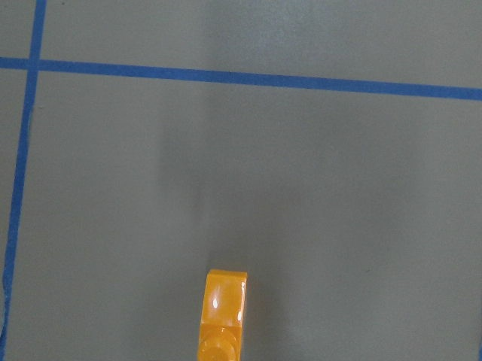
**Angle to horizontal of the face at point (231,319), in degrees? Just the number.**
31

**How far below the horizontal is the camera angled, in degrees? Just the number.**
86

